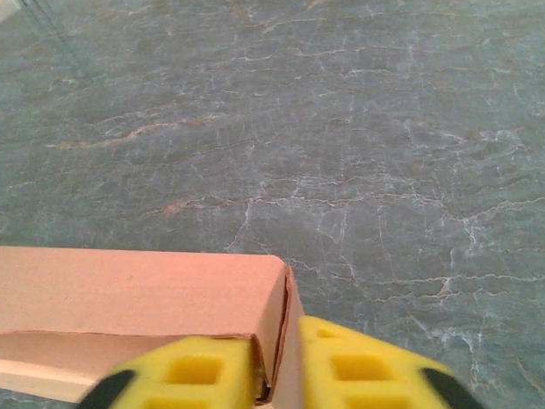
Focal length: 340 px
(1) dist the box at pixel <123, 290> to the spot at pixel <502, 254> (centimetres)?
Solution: 20.4 cm
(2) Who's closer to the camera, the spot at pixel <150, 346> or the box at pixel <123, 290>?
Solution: the spot at pixel <150, 346>
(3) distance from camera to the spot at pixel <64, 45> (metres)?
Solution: 0.489 m
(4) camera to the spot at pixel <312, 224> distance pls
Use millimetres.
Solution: 236 mm
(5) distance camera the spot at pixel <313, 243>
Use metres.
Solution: 0.227 m
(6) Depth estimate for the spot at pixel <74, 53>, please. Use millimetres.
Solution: 465 mm
